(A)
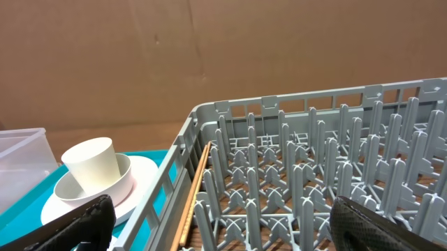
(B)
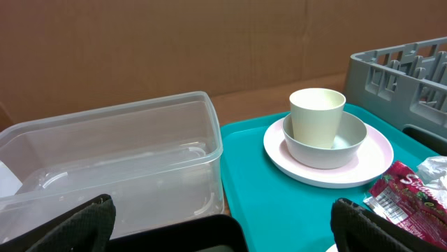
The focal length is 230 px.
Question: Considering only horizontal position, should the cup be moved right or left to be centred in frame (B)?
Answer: Left.

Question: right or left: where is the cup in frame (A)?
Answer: Left.

